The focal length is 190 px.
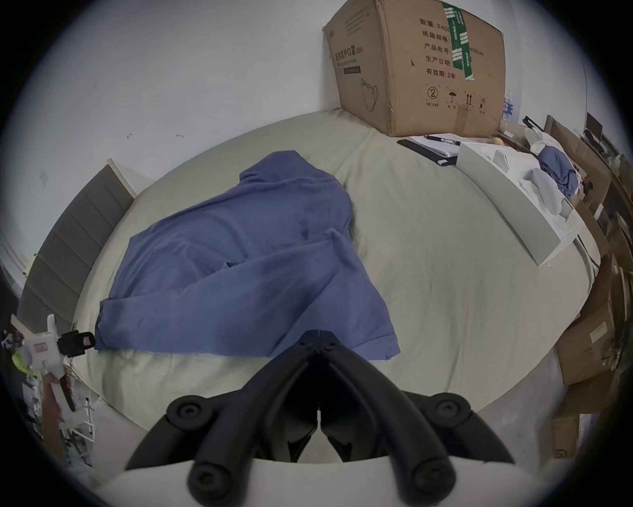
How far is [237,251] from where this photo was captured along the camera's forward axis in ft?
0.868

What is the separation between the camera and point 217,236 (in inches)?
11.52

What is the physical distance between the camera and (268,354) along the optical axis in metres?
0.161

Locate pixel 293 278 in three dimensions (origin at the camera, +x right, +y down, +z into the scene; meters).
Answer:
(-0.023, 0.024, 0.185)

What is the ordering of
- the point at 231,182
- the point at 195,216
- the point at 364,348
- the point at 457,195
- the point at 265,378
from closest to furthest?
1. the point at 265,378
2. the point at 364,348
3. the point at 457,195
4. the point at 195,216
5. the point at 231,182

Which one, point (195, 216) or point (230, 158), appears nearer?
point (195, 216)

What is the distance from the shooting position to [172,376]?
165mm

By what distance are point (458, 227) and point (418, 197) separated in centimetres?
8.4

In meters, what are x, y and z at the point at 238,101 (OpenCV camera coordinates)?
(-0.408, -0.801, 0.715)

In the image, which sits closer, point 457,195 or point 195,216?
point 457,195

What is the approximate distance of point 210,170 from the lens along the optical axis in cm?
56.2

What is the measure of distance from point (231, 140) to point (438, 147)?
3.055ft

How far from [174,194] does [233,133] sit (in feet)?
1.820

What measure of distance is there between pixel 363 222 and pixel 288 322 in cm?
17.3

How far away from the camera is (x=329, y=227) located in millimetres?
235

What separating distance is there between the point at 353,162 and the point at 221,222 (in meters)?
0.297

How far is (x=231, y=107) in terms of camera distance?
0.734 meters

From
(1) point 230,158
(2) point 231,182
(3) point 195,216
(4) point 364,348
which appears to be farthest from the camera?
(1) point 230,158

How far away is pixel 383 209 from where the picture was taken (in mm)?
271

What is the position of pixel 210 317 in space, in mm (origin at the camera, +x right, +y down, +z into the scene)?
(-114, 68, 174)

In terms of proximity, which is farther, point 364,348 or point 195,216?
point 195,216

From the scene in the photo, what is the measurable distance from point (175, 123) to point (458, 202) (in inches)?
51.32

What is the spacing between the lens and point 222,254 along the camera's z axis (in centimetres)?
26.5
